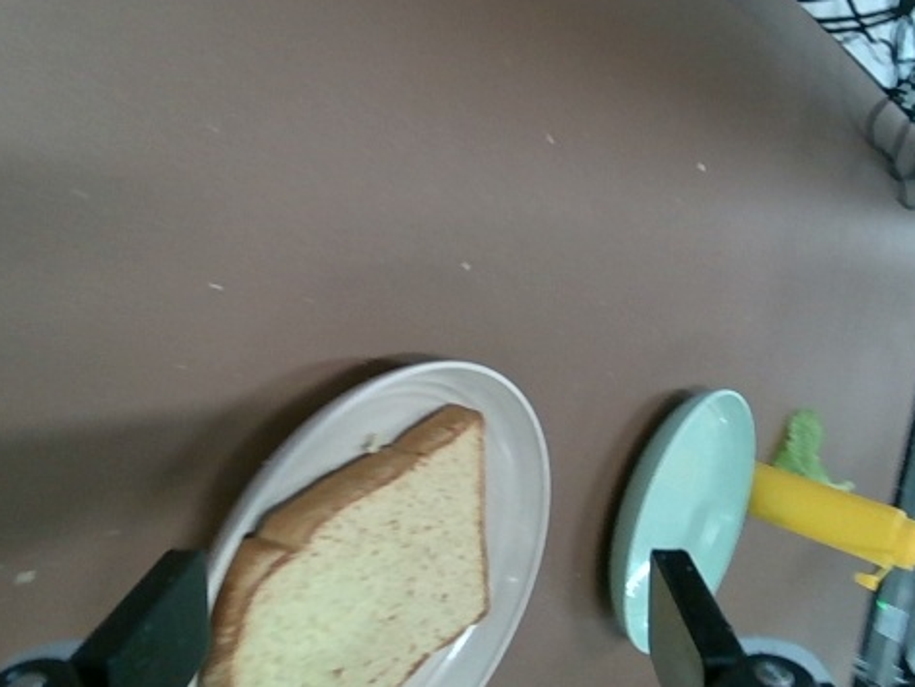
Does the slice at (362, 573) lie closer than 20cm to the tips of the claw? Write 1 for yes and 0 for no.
1
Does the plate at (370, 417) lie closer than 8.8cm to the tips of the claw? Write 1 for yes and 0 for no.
0
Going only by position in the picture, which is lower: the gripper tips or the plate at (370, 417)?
the gripper tips
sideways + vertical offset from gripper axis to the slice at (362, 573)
3.6cm left, then 6.4cm down
